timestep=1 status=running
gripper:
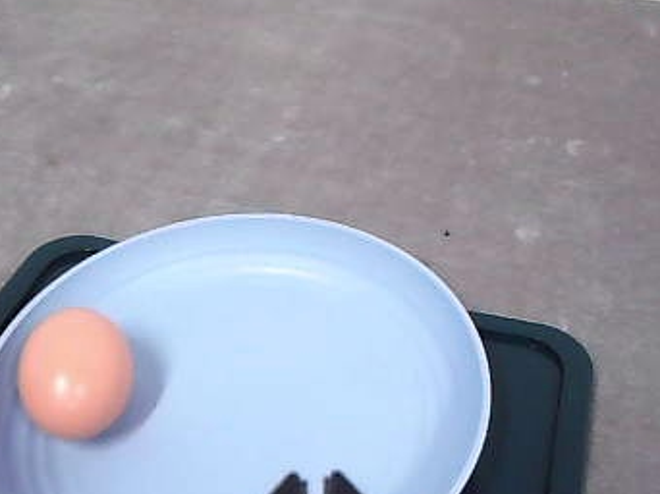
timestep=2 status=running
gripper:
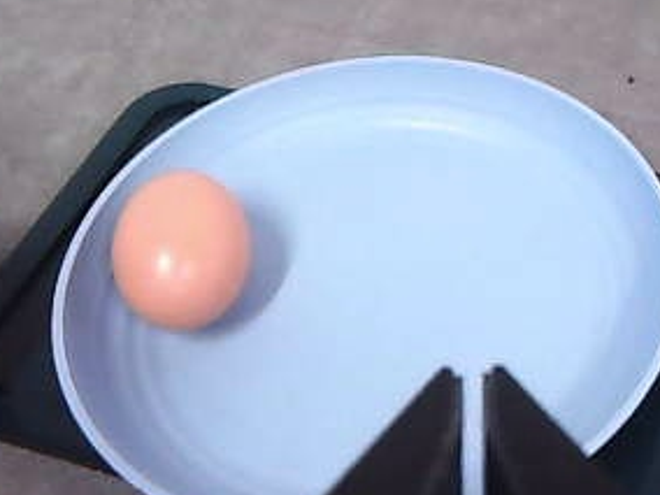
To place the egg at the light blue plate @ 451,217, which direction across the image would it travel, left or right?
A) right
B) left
A)

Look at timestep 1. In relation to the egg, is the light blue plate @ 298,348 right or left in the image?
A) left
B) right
B)

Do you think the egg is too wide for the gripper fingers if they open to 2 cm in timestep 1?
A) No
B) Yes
B)

